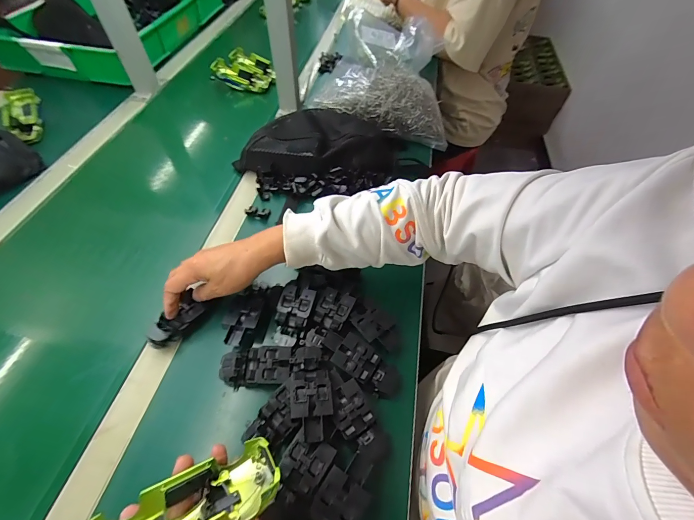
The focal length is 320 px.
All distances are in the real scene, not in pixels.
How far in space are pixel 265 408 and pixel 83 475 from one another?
18.9cm

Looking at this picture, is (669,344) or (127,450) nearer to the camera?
(669,344)

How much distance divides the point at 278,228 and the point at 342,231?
0.245 ft

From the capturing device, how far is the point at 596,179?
0.785ft

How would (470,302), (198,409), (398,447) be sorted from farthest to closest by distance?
1. (470,302)
2. (198,409)
3. (398,447)

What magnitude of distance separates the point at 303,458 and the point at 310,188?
1.324 feet

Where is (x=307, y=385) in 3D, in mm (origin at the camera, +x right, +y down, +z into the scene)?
(-44, 136, 348)

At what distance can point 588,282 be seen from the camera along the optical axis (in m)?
0.218

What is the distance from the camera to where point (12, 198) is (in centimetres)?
54.4

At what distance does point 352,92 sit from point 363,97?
2.9 cm

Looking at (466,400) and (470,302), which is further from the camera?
(470,302)

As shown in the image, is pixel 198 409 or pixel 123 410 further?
pixel 198 409

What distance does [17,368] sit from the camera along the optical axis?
38.3cm

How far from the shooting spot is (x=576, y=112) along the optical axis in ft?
4.198

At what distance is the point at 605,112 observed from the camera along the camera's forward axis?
1298 millimetres

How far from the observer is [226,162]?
3.308 ft

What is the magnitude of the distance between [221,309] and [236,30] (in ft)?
3.825

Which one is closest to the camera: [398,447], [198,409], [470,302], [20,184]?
[398,447]

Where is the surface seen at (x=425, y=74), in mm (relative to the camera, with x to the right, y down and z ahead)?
(190, -453, 786)

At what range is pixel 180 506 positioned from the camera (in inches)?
9.83

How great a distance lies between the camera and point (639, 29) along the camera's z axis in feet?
3.144

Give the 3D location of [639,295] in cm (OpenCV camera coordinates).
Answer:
(17.1, 2.0, 19.1)

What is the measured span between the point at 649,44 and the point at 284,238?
1.383 metres
